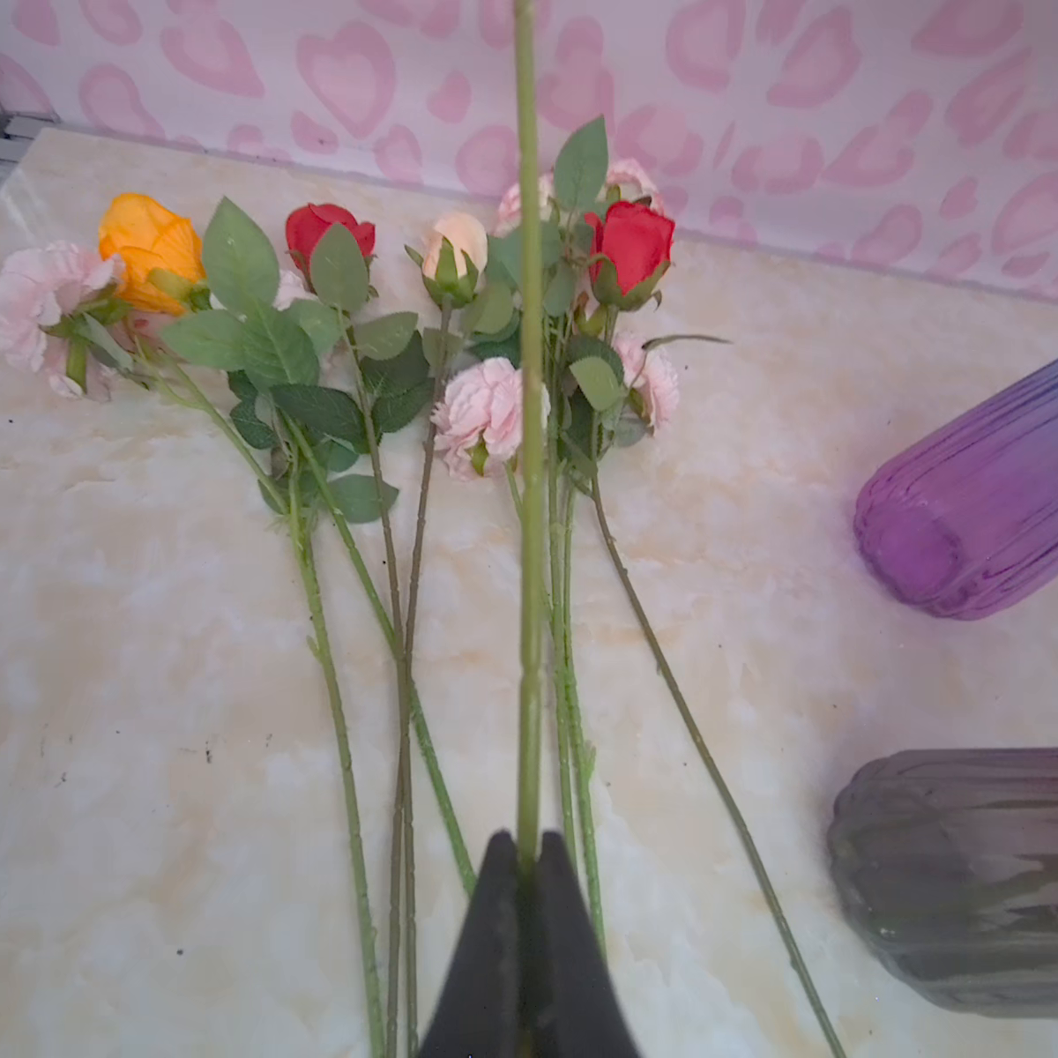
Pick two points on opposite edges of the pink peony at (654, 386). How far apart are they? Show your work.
True size ≈ 5.7 cm
Endpoints: (628, 333), (670, 418)
Apparent size = √((670 - 628)² + (418 - 333)²) = 95 px
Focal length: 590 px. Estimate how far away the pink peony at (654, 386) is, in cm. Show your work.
Depth = focal length × true size / apparent size = 590 × 5.7 / 95 = 35.4 cm
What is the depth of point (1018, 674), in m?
0.371
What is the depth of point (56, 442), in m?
0.336
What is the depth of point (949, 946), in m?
0.241
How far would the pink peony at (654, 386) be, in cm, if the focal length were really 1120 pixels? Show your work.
Depth = focal length × true size / apparent size = 1120 × 5.7 / 95 = 67.2 cm
